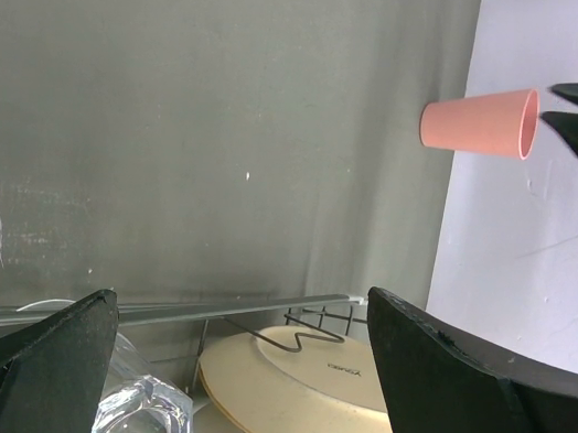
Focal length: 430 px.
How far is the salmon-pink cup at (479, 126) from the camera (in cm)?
56.1
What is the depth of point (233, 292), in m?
0.377
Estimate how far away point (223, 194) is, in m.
0.348
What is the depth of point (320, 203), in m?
0.455
